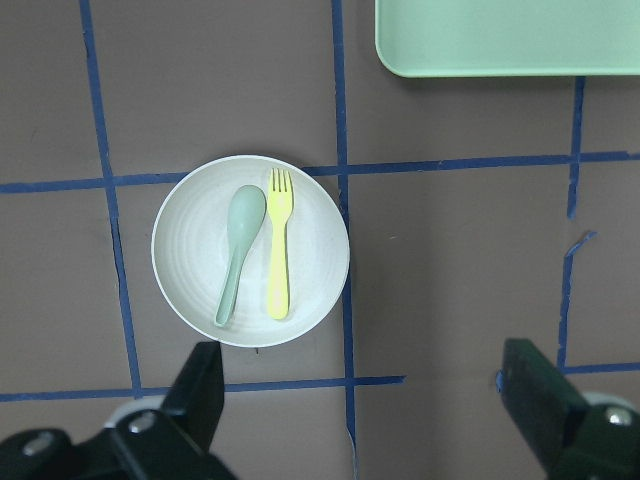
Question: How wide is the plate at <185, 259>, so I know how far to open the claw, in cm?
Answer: 20.0cm

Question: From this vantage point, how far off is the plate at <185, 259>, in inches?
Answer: 19.3in

